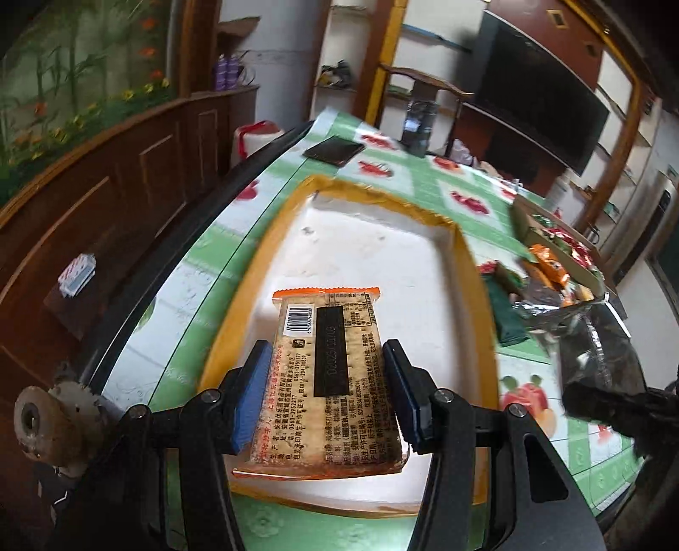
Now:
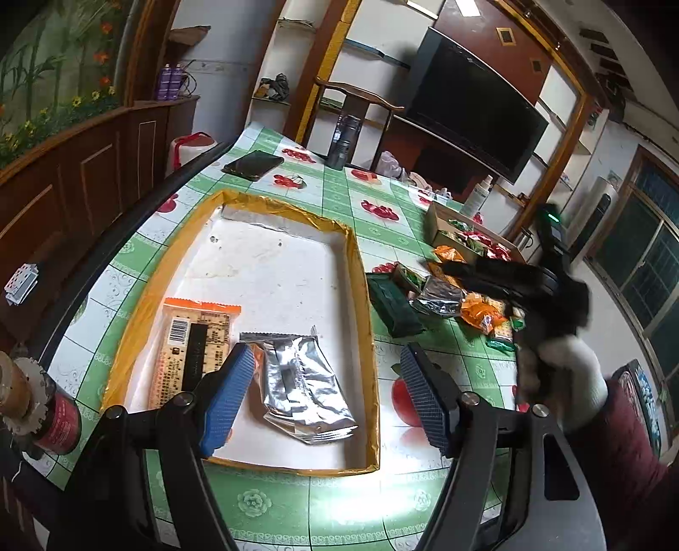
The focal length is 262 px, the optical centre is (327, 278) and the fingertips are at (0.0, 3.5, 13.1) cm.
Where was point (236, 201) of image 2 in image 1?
[330, 188]
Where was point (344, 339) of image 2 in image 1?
[459, 349]
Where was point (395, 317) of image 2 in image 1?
[503, 323]
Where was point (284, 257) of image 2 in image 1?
[386, 253]
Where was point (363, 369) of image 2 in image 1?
[482, 384]
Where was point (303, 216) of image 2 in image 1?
[405, 208]
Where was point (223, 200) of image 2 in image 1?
[316, 187]
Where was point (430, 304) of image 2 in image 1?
[533, 309]
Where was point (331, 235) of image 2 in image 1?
[434, 230]
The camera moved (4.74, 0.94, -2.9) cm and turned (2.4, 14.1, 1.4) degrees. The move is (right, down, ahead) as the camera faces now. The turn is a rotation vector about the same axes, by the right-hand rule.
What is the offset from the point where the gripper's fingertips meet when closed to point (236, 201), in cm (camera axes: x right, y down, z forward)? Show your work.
In image 1: (330, 188)
Lens distortion: too large to triangulate
Estimated depth ≈ 31.3 cm
Right of the camera ≈ -11.7 cm
Down from the camera ≈ -9.9 cm
From the fingertips = (right, down, depth) − fingertips = (-11.7, -9.9, 31.3) − (0.0, 3.5, 13.1) = (-11.7, -13.4, 18.2) cm
Between the fingers? no
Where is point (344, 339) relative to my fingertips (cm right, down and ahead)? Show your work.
In image 1: (459, 349)
Lens distortion: too large to triangulate
Estimated depth ≈ 25.3 cm
Right of the camera = (x − centre x) × depth ÷ focal length = (344 − 327) × 25.3 ÷ 262 = 1.6 cm
Down from the camera = (y − centre y) × depth ÷ focal length = (339 − 278) × 25.3 ÷ 262 = 5.9 cm
From the fingertips = (right, down, depth) − fingertips = (1.6, 5.9, 25.3) − (0.0, 3.5, 13.1) = (1.6, 2.4, 12.2) cm
Between the fingers? no
